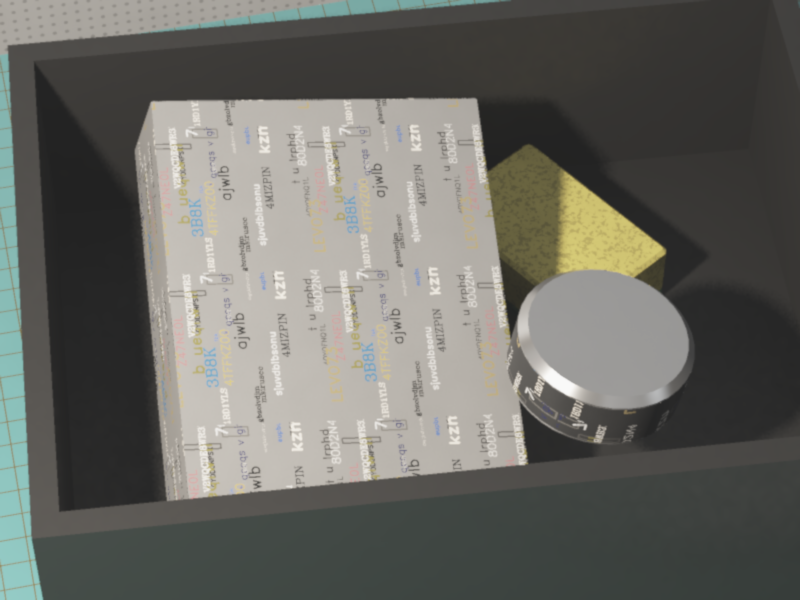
Prompt: Range to the box at <323, 293>, in feet?
Response: 4.3

Prompt: Can you estimate how far the box at <323, 293> is from the can at <600, 356>, in feet?
Response: 0.4

Prompt: Distance, pixel <447, 242> to pixel <739, 190>, in feet?
Response: 0.7

Prompt: i need the depth for pixel <764, 375>
Report lengths in feet.
Response: 4.6

Prompt: What's the camera's distance to pixel <447, 242>, in feet?
Response: 4.4

Prompt: What's the range from the camera to pixel <739, 190>, in feet?
Response: 4.8

Prompt: What's the range from the camera to the can at <600, 356>, in feet?
Response: 4.2

Prompt: Need depth of pixel <393, 362> from the camera. Report lengths in feet.
Response: 4.3

